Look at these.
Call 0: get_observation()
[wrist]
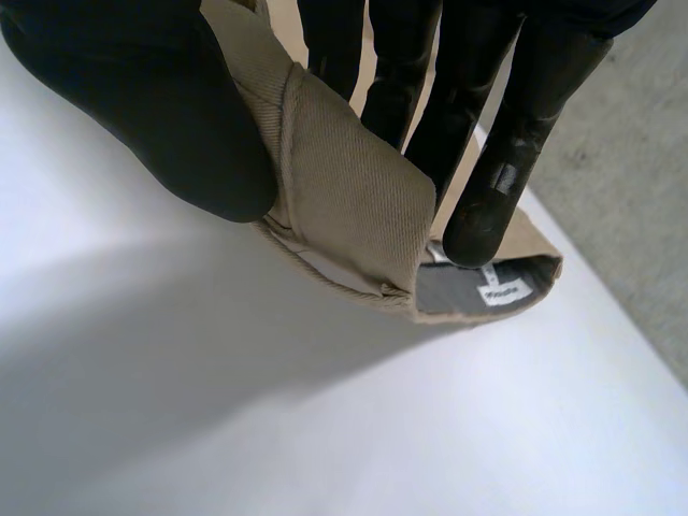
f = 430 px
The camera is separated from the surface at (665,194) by 0.507 metres.
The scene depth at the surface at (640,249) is 0.536 metres.
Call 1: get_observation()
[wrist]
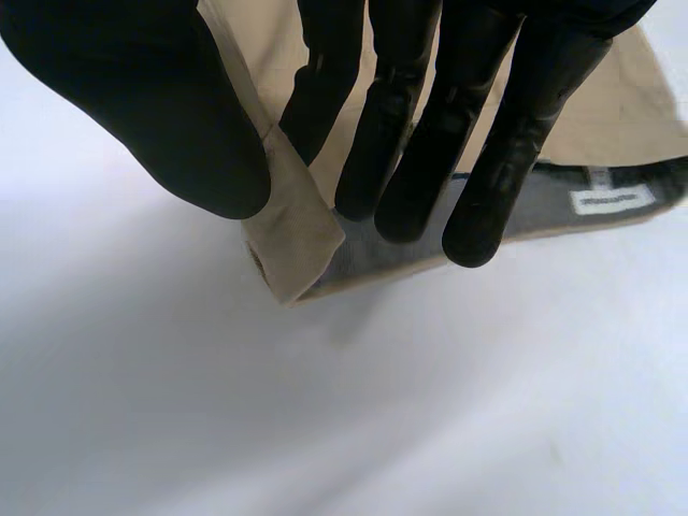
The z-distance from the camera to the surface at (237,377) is 0.272 metres.
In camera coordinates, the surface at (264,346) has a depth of 0.275 metres.
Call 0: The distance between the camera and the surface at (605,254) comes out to 0.560 metres.
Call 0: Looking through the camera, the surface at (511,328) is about 0.402 metres away.
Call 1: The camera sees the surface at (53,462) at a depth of 0.251 metres.
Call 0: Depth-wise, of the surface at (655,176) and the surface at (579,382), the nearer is the surface at (579,382).
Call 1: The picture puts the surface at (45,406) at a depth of 0.256 metres.
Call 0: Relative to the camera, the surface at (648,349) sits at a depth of 0.544 metres.
